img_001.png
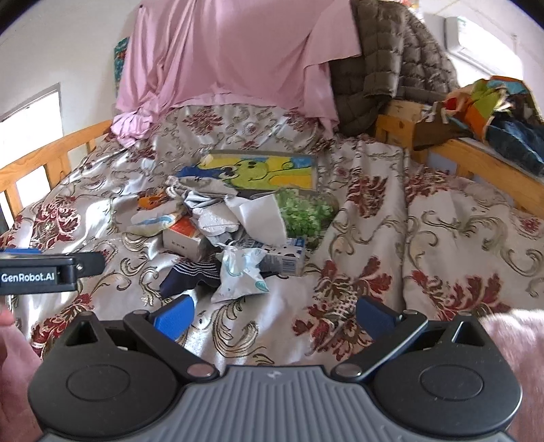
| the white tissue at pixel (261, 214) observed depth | 399 millimetres |
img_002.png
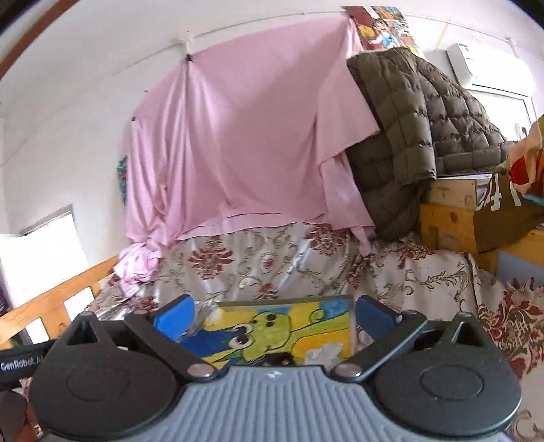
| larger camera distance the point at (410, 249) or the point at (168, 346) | The point at (410, 249) |
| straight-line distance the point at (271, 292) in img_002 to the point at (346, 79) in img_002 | 743 millimetres |
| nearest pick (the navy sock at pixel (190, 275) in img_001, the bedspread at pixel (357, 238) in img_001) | The navy sock |
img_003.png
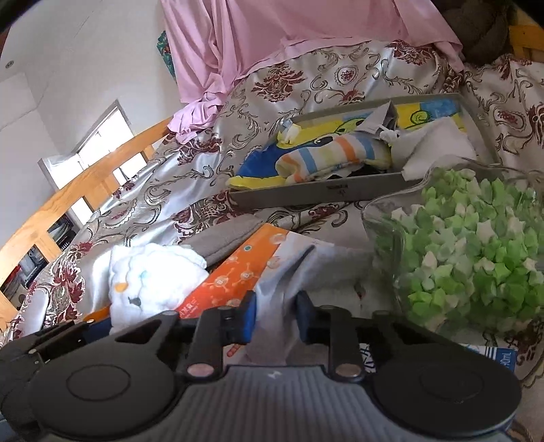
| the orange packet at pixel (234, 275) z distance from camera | 201 millimetres |
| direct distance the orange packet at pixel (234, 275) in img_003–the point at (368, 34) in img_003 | 957 millimetres |
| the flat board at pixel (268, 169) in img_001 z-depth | 733 millimetres |
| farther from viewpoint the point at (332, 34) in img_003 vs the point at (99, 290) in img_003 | The point at (332, 34) in img_003 |
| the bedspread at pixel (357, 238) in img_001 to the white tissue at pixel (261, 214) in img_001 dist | 185 millimetres |
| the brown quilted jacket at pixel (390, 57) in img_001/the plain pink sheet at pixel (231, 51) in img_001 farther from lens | The plain pink sheet |
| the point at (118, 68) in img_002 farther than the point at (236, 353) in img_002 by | 598 millimetres |
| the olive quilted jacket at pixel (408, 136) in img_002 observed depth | 573 millimetres |
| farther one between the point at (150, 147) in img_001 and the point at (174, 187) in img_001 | The point at (150, 147) in img_001 |
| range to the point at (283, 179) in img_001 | 689 millimetres |
